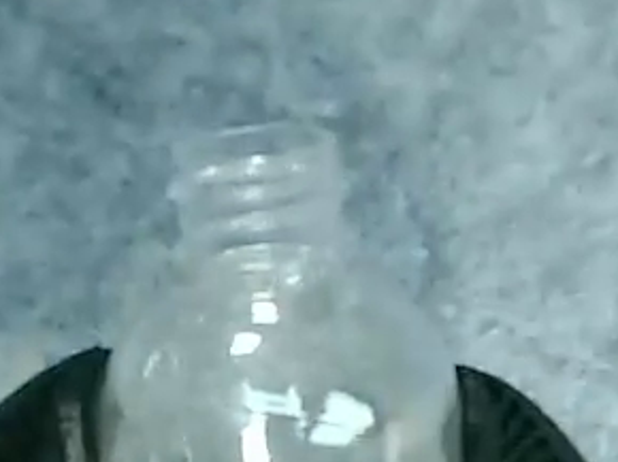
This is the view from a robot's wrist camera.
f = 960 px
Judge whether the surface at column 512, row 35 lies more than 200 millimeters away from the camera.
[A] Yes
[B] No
[B] No

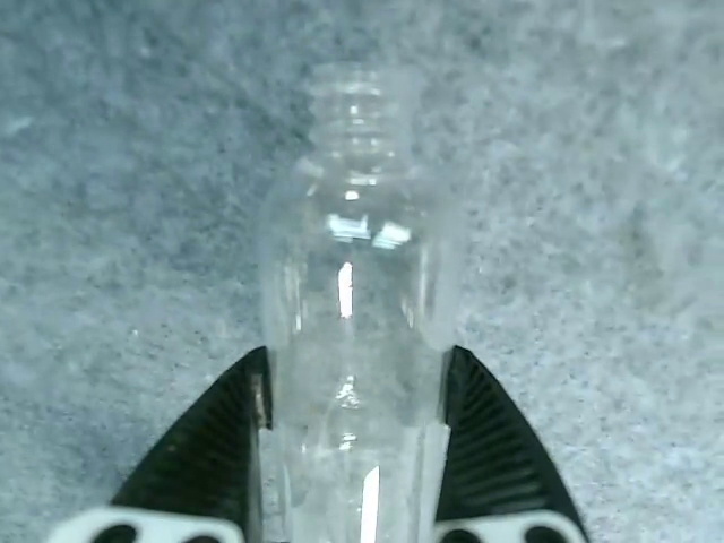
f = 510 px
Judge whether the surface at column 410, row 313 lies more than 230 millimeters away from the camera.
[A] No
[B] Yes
[A] No

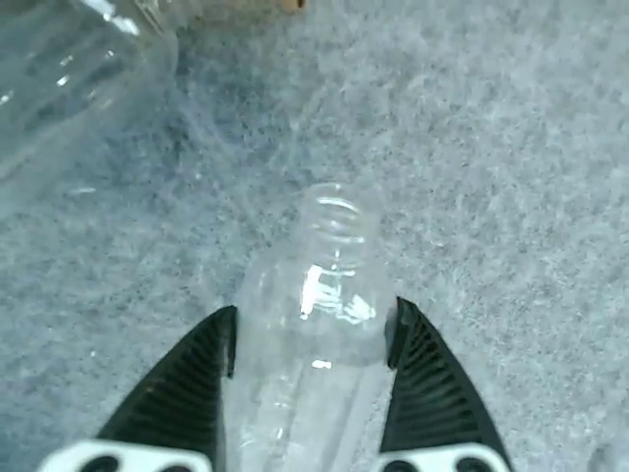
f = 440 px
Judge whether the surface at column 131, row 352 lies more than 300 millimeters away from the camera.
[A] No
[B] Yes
[A] No

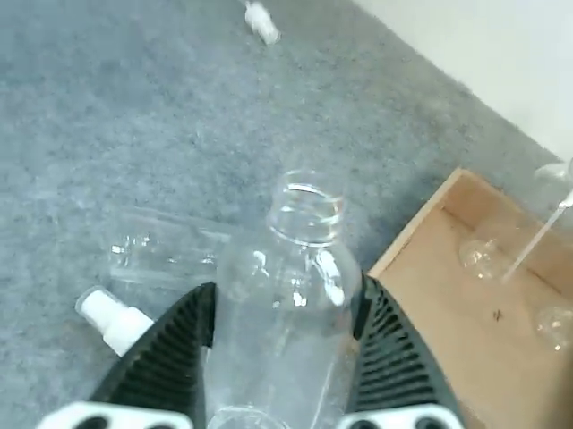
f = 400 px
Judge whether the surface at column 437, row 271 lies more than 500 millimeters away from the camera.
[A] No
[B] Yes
[A] No

